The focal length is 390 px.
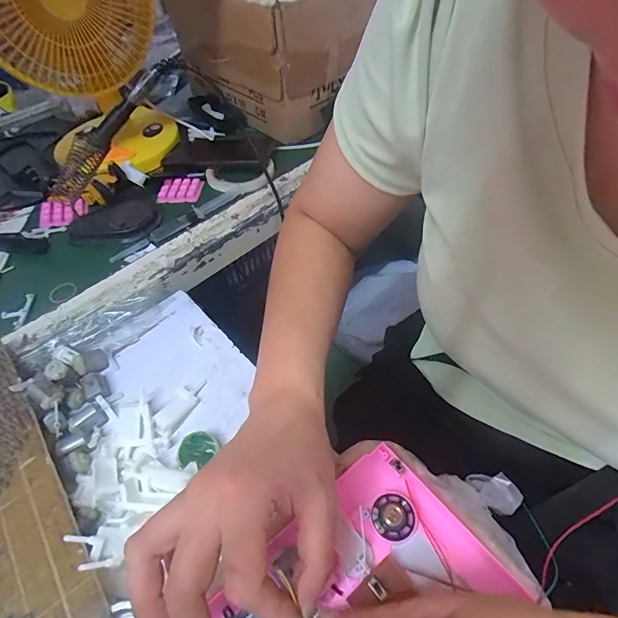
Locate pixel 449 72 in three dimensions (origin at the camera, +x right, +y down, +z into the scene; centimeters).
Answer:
(7.9, -13.3, 22.2)

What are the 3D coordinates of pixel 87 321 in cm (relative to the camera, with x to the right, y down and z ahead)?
(-23.5, 1.4, 41.8)

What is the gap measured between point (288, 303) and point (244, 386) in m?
0.098

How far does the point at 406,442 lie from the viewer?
433mm

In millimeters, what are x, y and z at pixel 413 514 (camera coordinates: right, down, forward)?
(71, 139, 266)

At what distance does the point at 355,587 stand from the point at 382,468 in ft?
0.240

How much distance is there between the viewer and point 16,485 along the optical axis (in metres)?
0.299

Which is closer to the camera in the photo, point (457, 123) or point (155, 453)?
point (457, 123)

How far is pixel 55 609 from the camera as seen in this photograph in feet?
0.798

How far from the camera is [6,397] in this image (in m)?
0.342

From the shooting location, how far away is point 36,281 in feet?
1.542

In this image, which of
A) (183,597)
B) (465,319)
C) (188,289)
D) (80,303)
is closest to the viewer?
(183,597)

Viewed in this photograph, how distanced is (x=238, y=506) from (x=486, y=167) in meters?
0.227

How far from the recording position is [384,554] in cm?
25.7

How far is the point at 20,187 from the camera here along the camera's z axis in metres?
0.586

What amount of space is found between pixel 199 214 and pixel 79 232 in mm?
153

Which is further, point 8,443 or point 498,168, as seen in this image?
point 8,443

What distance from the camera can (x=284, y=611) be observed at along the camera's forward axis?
0.198 metres

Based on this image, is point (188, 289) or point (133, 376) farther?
point (188, 289)

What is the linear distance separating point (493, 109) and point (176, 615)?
301 mm

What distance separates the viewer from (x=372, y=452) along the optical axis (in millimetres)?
284

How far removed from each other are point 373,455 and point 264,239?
1.118 feet

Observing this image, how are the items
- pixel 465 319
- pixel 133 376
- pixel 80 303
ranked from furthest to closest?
1. pixel 80 303
2. pixel 133 376
3. pixel 465 319
